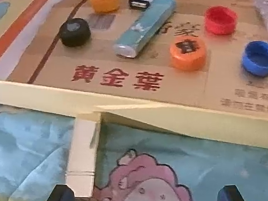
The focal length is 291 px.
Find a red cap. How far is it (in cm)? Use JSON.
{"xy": [220, 20], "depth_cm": 25.9}
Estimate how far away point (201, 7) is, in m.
0.282
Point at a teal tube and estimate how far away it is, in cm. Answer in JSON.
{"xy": [145, 27], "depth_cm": 24.6}
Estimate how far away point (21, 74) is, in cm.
24.9
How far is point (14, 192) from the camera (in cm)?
18.0
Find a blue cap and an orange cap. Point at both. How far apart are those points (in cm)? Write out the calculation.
Blue cap: at (260, 58), depth ≈ 22.4 cm
Orange cap: at (188, 52), depth ≈ 22.4 cm
Gap across the image ≈ 6.0 cm
Depth gap = 22.4 - 22.4 = 0.0 cm
Straight-line distance = √(gap across the image² + depth gap²) = √(6.0² + 0.0²) = 6.0 cm
